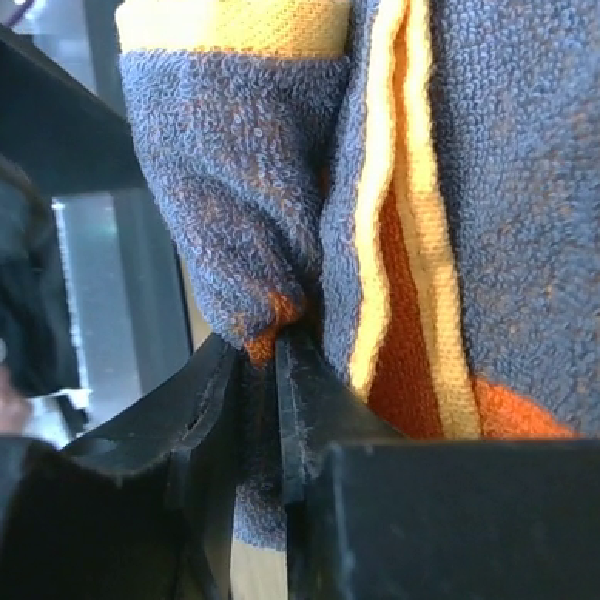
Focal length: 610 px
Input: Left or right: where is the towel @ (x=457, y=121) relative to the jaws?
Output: Right
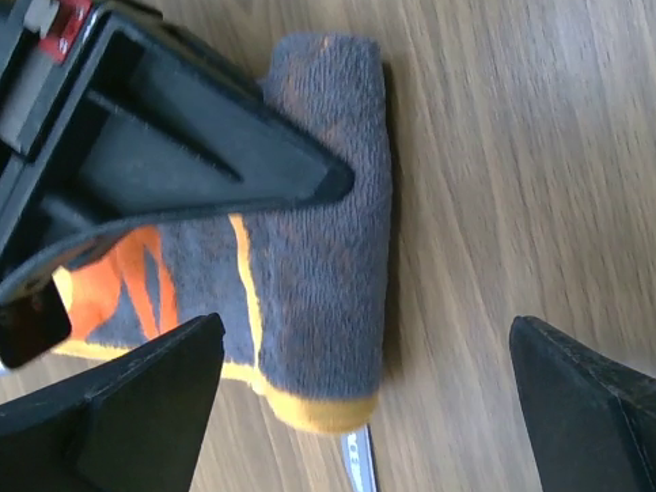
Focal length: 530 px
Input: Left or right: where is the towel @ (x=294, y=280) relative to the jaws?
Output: Left
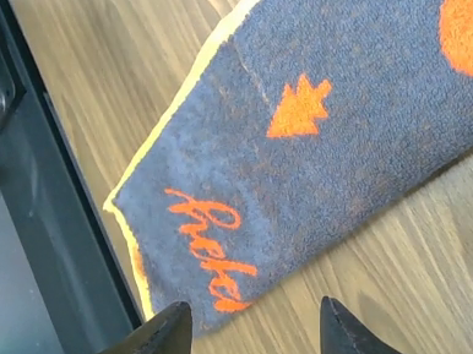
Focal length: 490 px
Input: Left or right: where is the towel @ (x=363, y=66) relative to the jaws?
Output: Right
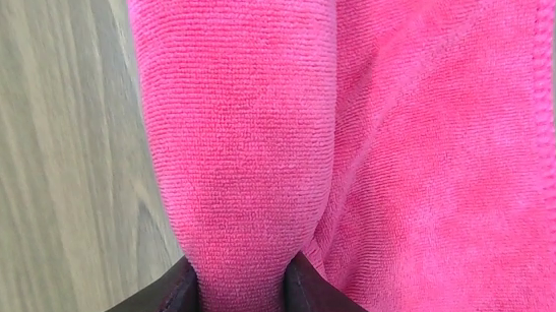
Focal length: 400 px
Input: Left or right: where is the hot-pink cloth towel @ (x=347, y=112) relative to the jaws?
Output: Right
